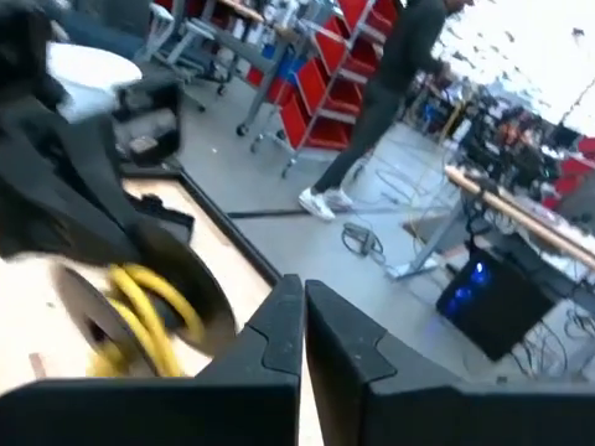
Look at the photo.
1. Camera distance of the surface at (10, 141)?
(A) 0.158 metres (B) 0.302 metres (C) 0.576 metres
(A) 0.158 metres
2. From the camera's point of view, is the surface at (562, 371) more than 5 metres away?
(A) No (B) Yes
(A) No
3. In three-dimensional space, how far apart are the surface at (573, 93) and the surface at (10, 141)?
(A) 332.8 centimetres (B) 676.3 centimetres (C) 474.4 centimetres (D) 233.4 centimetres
(C) 474.4 centimetres
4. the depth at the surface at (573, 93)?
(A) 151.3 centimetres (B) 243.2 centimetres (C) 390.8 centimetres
(C) 390.8 centimetres
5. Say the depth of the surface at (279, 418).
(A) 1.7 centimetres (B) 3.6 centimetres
(B) 3.6 centimetres
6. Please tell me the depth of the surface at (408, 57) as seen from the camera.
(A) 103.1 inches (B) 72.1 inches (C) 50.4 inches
(A) 103.1 inches
